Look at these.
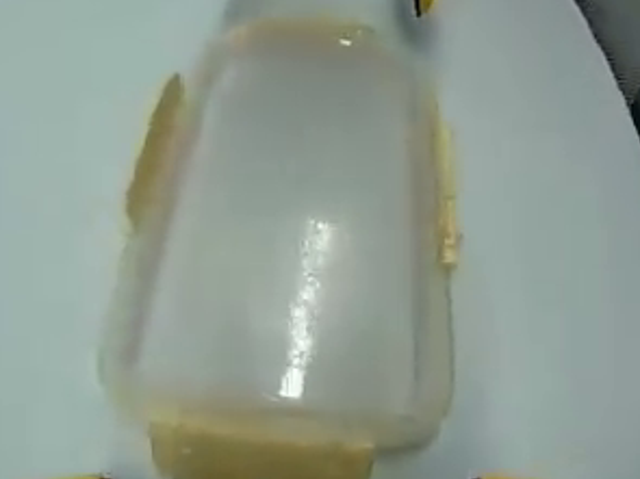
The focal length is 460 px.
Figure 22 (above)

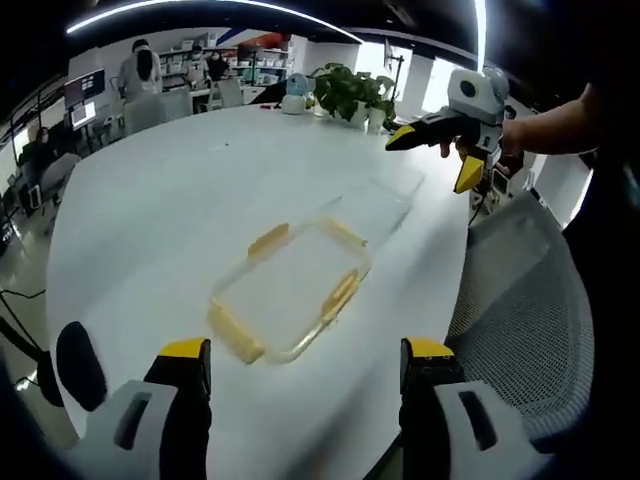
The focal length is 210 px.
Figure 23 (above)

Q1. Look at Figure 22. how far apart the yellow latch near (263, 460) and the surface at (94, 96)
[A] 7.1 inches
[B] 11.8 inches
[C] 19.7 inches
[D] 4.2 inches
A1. A

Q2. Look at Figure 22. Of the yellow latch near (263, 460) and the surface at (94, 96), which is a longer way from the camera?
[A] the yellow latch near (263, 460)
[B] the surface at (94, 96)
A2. B

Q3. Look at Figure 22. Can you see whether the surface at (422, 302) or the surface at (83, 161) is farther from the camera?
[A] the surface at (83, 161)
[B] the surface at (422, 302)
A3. A

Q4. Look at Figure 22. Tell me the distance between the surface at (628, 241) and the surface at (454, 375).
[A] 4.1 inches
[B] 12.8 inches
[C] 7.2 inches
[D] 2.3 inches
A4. A

